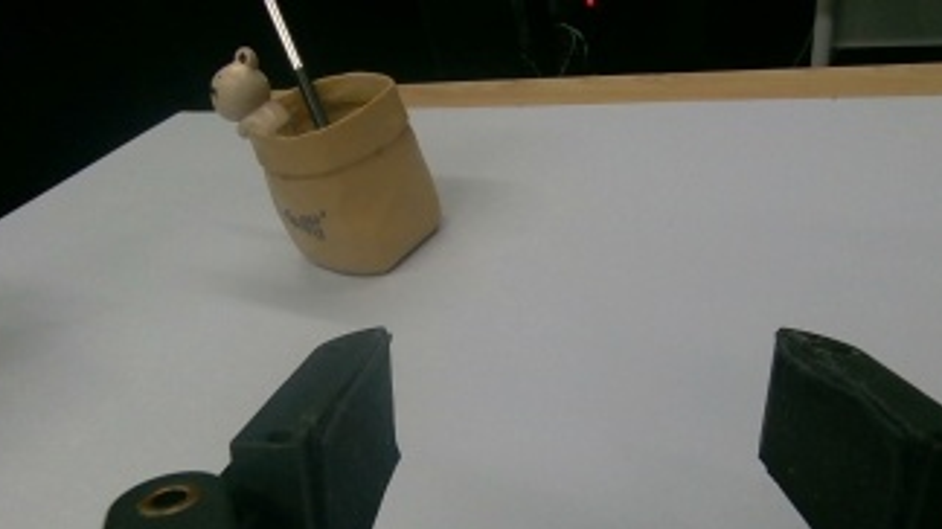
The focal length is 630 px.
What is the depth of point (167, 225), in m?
0.428
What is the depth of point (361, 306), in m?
0.300
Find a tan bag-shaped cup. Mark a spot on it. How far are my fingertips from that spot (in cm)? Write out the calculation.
Where the fingertips would meet: at (574, 397), depth ≈ 11.2 cm
Tan bag-shaped cup: at (353, 190), depth ≈ 28.5 cm
Ahead = object depth − fingertip depth = 28.5 − 11.2 = 17.3 cm
Right of the fingertips ≈ -8.6 cm
Down from the fingertips ≈ -8.1 cm
Total distance = √(ahead² + right² + down²) = √(17.3² + (-8.6)² + (-8.1)²) = 20.9 cm
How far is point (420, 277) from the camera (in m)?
0.306
